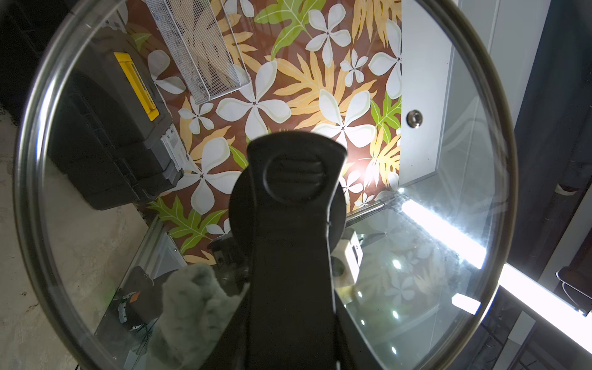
1. Give the depth of pixel <219, 77> relative to the camera.
[A] 121 cm
[B] 58 cm
B
2. How far is pixel <262, 193> from me, looking through this camera?
[A] 5 cm
[B] 8 cm
B
3. Please report the distance between the lens and pixel <417, 105>.
[A] 82 cm
[B] 24 cm
[C] 54 cm
[D] 36 cm
A
4. Report the point-to-point distance between pixel <299, 155> and pixel <417, 105>.
[A] 190 cm
[B] 92 cm
B
